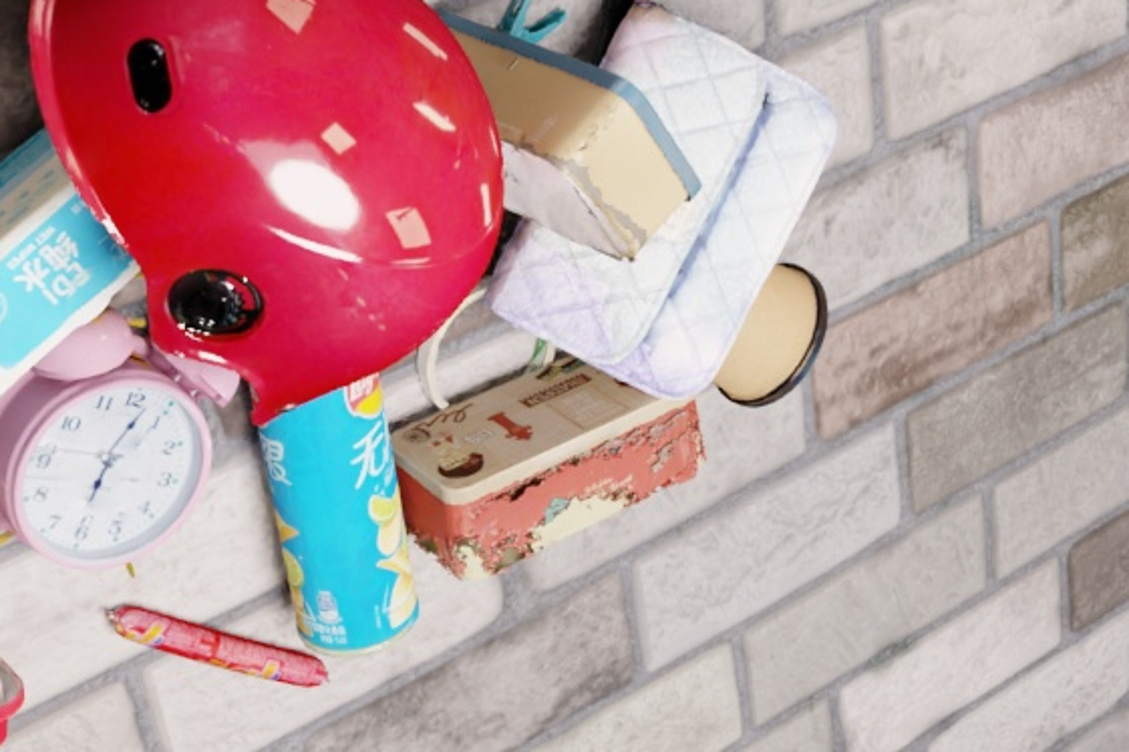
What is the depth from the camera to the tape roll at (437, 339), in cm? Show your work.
Opposite edges: (415, 371), (552, 349)
True size across the line of sight ≈ 7.9 cm
Apparent size = √((552 - 415)² + (371 - 349)²) = 139 px
Focal length ≈ 1850 px
Distance from the camera = focal length × true size / apparent size = 1850 × 7.9 / 139 = 105.1 cm
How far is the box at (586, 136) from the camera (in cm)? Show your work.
Opposite edges: (444, 15), (697, 190)
True size across the line of sight ≈ 15.4 cm
Apparent size = √((697 - 444)² + (190 - 15)²) = 308 px
Distance from the camera = focal length × true size / apparent size = 1850 × 15.4 / 308 = 92.5 cm
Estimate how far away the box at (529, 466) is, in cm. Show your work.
Opposite edges: (407, 530), (695, 403)
True size across the line of sight ≈ 17.6 cm
Apparent size = √((695 - 407)² + (530 - 403)²) = 315 px
Distance from the camera = focal length × true size / apparent size = 1850 × 17.6 / 315 = 103.4 cm
